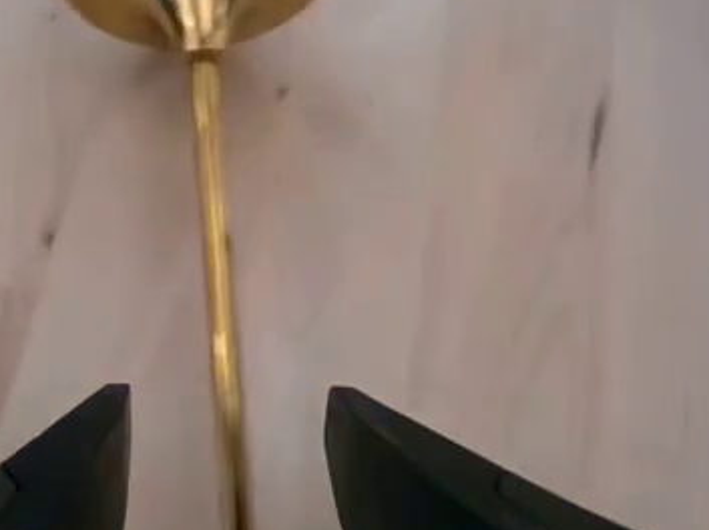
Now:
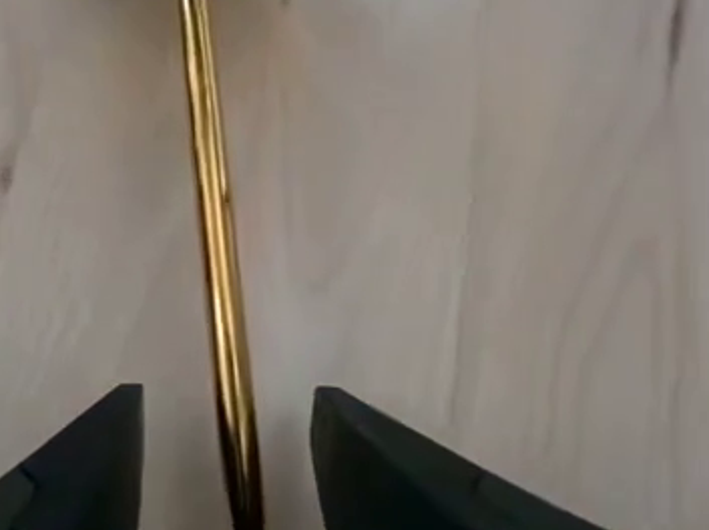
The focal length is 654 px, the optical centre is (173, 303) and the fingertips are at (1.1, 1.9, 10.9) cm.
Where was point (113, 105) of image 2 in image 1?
[137, 179]
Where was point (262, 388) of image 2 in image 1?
[253, 411]
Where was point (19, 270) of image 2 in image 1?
[59, 312]
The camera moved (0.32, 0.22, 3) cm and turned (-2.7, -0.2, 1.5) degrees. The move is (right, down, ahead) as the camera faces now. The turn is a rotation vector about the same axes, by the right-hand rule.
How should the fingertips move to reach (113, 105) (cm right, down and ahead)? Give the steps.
Match in image 1: (137, 179)
Lens distortion: small
Without the rotation = (137, 179) rotated by (2.7, 0.2, -1.5) degrees = (135, 148)
Shift in y = 148 − 105 = 43 px
Pixels from centre = 148 − 303 = -155 px
Depth = (focal length × move down − pixels from centre × move ahead) ÷ shift = (654 × 0.22 − (-155) × 3) ÷ 43 = (143.88 − (-465)) ÷ 43 = 608.88 ÷ 43 = 14.2 cm
Right of the camera = (x − centre x) × depth ÷ focal length = (113 − 173) × 14.2 ÷ 654 = -1.3 cm
Down from the camera = (y − centre y) × depth ÷ focal length = (105 − 303) × 14.2 ÷ 654 = -4.3 cm
From the fingertips = (right, down, depth) − fingertips = (-1.3, -4.3, 14.2) − (1.1, 1.9, 10.9) = (-2.4, -6.2, 3.3) cm
Between the fingers? no
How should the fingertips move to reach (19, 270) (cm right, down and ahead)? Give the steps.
Match in image 1: (59, 312)
Lens distortion: small
Without the rotation = (59, 312) rotated by (2.7, 0.2, -1.5) degrees = (61, 284)
Shift in x = 61 − 19 = 42 px
Pixels from centre = 61 − 173 = -112 px
Depth = (focal length × move right − pixels from centre × move ahead) ÷ shift = (654 × 0.32 − (-112) × 3) ÷ 42 = (209.28 − (-336)) ÷ 42 = 545.28 ÷ 42 = 13.0 cm
Right of the camera = (x − centre x) × depth ÷ focal length = (19 − 173) × 13.0 ÷ 654 = -3.1 cm
Down from the camera = (y − centre y) × depth ÷ focal length = (270 − 303) × 13.0 ÷ 654 = -0.7 cm
From the fingertips = (right, down, depth) − fingertips = (-3.1, -0.7, 13.0) − (1.1, 1.9, 10.9) = (-4.2, -2.6, 2.1) cm
Between the fingers? no
